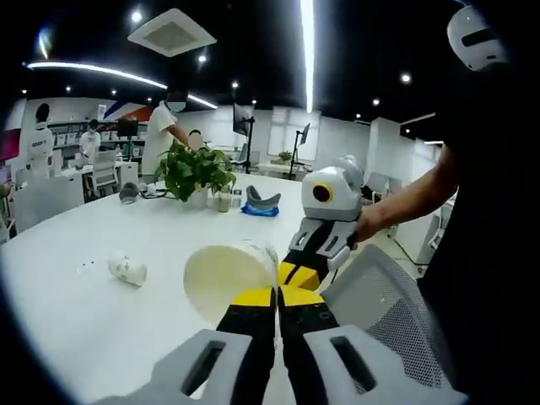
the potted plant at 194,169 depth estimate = 2 feet
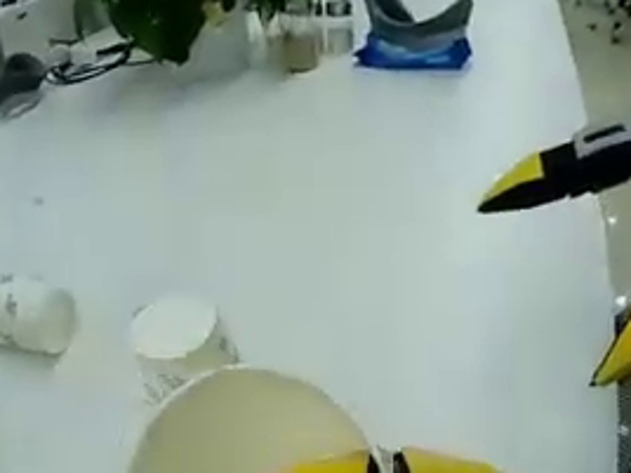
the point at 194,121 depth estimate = 2 feet
